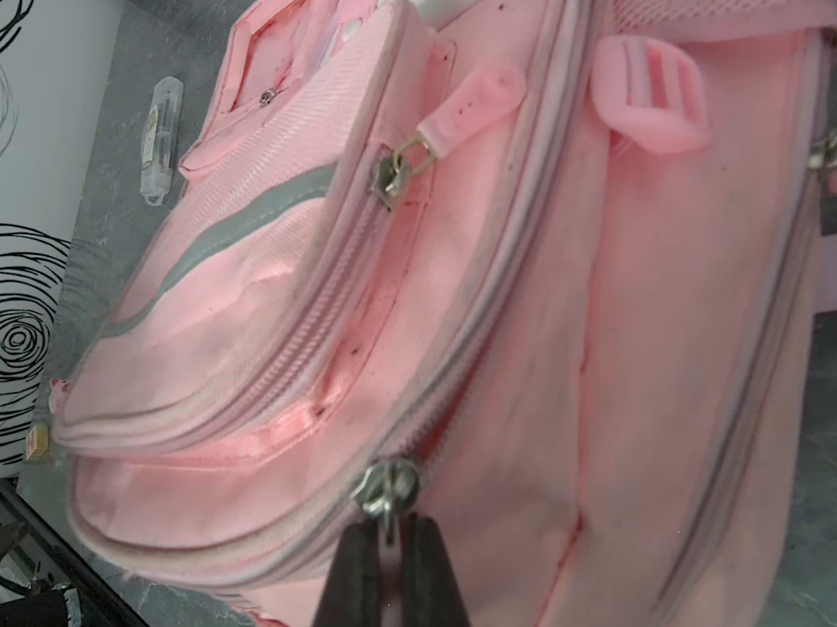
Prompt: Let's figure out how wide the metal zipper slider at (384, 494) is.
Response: approximately 11 millimeters

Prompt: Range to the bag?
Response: approximately 108 millimeters

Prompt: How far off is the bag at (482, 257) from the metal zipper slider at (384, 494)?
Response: approximately 50 millimeters

